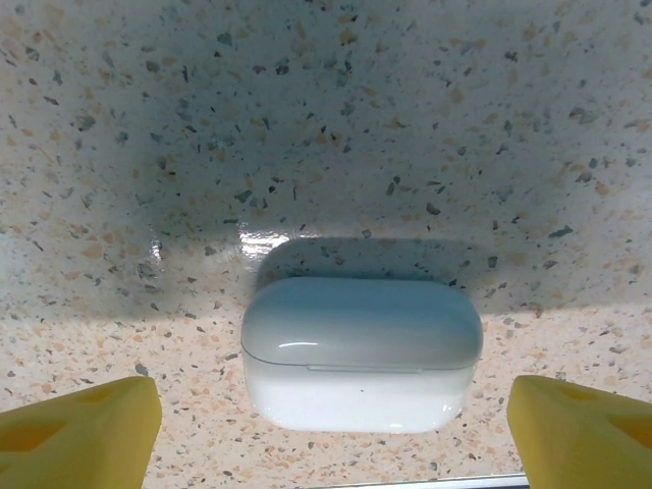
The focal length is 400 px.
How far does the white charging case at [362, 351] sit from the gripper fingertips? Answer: about 0.5 in
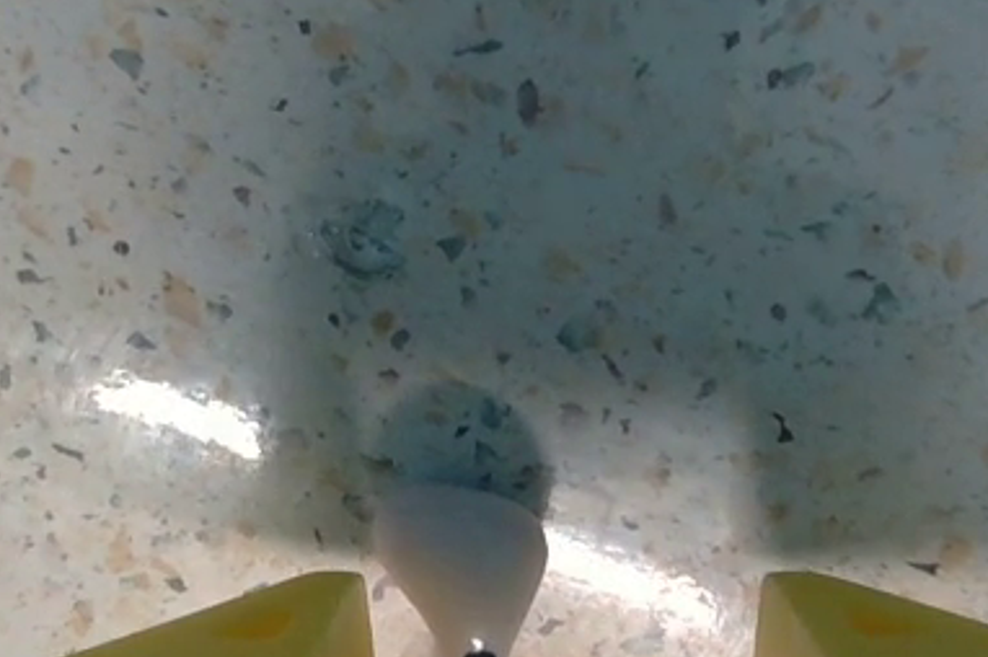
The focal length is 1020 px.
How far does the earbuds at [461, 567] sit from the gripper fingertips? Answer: about 0.4 in
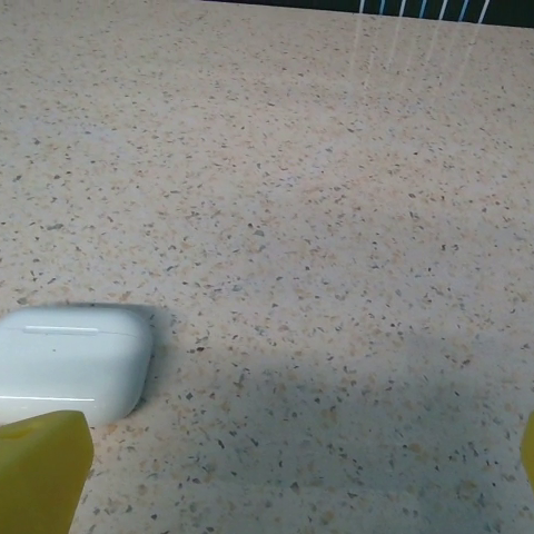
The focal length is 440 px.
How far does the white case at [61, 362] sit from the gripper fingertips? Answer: about 4.0 in
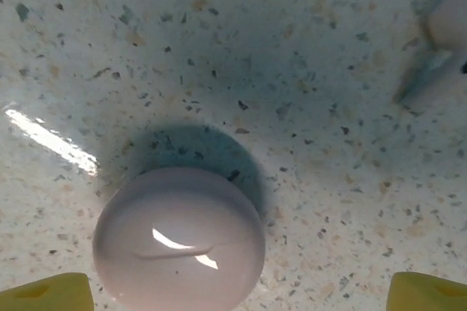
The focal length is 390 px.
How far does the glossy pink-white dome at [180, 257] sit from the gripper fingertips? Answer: about 0.8 in
